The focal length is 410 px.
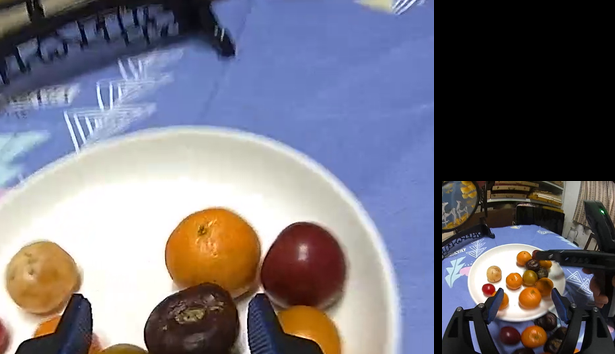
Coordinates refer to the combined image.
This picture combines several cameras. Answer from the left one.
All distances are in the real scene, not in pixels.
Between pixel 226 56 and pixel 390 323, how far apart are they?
351mm

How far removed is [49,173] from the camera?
26.6 centimetres

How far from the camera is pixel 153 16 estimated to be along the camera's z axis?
464 mm

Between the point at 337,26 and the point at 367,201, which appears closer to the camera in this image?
the point at 367,201

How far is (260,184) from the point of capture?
239mm

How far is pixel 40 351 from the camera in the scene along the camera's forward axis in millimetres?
84

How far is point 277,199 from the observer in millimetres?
230

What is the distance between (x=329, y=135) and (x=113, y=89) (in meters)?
0.246

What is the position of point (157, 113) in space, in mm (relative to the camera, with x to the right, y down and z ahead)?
(-54, -59, 371)

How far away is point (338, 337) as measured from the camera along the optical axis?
0.146 meters

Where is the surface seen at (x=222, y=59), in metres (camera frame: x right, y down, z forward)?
(0.008, -0.128, 0.434)

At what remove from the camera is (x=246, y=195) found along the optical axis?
0.243 m

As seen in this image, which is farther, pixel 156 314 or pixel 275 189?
pixel 275 189

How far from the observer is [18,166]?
35.2cm

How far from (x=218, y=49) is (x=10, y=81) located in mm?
257

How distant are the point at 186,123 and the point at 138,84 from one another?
0.367ft

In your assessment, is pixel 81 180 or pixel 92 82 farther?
pixel 92 82
